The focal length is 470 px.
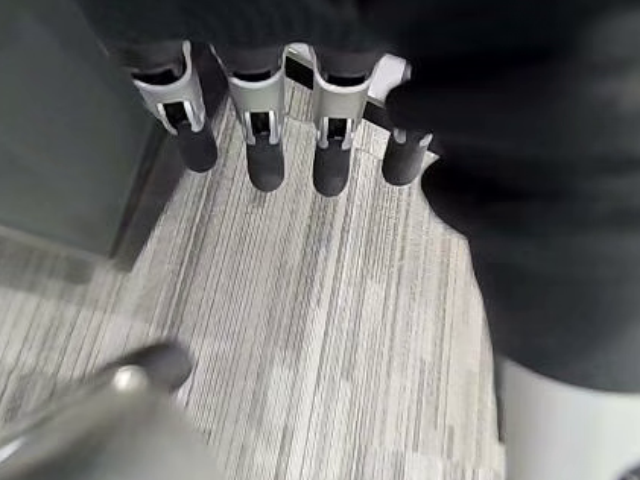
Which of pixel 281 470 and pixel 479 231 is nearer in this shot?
pixel 479 231

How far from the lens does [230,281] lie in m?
0.667

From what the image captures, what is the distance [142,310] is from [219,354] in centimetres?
11.7

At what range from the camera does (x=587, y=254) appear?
0.205 feet

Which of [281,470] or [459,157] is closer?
[459,157]

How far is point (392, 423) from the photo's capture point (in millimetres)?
751

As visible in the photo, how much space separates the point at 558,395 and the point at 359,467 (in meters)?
0.695

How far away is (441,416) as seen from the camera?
80.7cm

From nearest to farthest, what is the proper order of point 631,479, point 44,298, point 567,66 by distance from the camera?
point 567,66 → point 631,479 → point 44,298

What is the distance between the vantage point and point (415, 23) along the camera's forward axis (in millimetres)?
62

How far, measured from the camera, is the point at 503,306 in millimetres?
77

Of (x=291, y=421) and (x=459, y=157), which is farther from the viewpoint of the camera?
(x=291, y=421)

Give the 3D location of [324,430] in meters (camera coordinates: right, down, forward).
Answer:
(0.006, 0.277, 0.686)

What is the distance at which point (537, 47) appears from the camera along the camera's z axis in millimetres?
53

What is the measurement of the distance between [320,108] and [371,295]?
0.662 meters

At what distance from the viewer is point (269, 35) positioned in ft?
0.284

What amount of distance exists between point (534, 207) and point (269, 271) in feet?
2.150

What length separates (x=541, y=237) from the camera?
6.5 cm

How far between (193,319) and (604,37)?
0.621m

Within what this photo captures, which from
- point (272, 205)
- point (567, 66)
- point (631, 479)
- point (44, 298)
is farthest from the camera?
point (272, 205)

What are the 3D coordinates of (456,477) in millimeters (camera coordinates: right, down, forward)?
(226, 396, 789)

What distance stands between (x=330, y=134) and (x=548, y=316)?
0.109 m

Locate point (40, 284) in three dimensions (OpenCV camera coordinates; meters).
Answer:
(-0.319, 0.052, 0.540)
